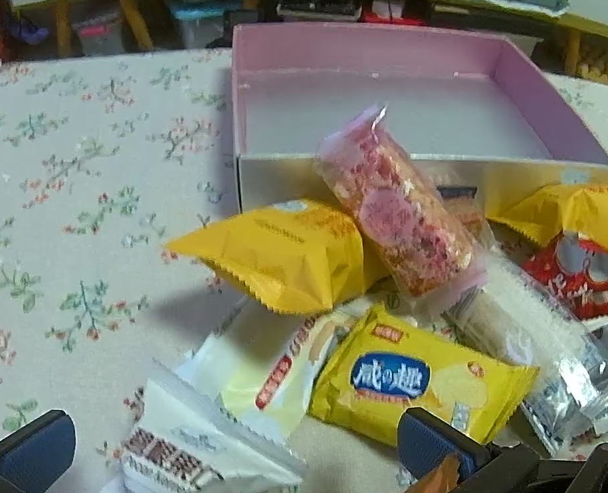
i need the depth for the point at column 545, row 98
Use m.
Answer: 0.363 meters
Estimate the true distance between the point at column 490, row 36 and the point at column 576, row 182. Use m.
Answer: 0.200 meters
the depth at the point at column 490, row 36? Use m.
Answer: 0.417 meters
